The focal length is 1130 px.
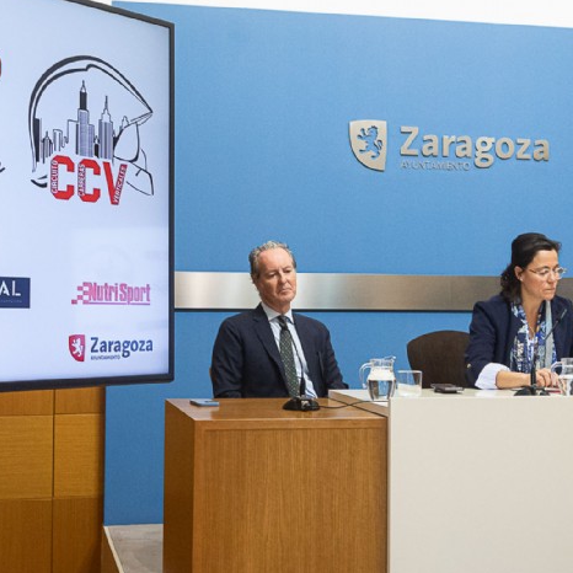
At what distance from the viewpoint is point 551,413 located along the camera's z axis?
2.88m

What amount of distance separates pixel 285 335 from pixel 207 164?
1.05 m

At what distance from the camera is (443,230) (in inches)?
195

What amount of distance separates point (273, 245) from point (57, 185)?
65.0 inches

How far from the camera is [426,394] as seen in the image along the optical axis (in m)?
3.00

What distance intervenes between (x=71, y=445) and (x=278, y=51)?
1856mm

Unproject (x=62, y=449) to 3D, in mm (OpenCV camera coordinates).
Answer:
(-911, 658, 4636)

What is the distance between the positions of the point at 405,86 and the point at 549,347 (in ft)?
4.93

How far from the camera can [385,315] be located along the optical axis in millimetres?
4891

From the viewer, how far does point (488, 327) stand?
13.0 ft

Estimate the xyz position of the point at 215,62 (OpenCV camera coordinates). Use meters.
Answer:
(-0.30, -0.95, 4.71)

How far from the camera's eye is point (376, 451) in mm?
2781

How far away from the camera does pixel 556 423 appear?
113 inches

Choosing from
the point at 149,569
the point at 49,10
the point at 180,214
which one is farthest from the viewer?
the point at 180,214

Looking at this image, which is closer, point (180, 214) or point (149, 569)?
point (149, 569)

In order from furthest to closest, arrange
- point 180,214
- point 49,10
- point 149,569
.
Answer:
point 180,214 > point 149,569 > point 49,10

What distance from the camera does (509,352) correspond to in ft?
12.9

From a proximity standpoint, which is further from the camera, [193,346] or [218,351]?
[193,346]

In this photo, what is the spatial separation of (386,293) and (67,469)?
1.52 meters

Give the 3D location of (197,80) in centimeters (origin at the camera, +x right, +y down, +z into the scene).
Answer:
(-38, -87, 470)

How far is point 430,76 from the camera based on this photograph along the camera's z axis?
16.1ft

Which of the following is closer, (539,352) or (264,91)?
(539,352)

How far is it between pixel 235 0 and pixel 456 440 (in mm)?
2641
